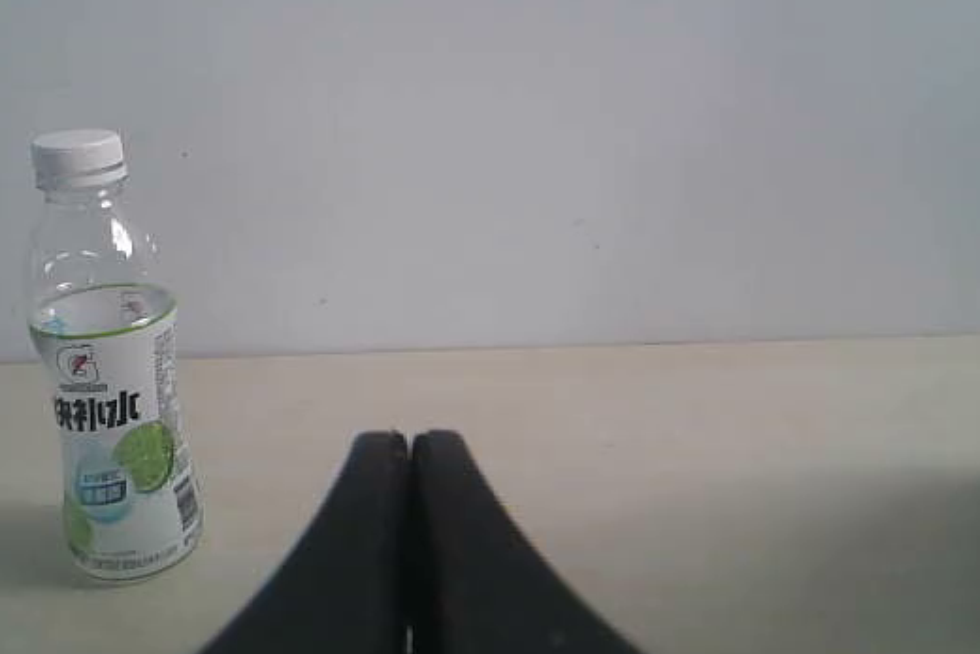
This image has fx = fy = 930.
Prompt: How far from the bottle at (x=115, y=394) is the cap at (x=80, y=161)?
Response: 108 mm

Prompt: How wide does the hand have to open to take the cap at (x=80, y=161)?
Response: 39 mm

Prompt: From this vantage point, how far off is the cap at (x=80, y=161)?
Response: 409 mm

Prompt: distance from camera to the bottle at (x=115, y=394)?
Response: 429 mm

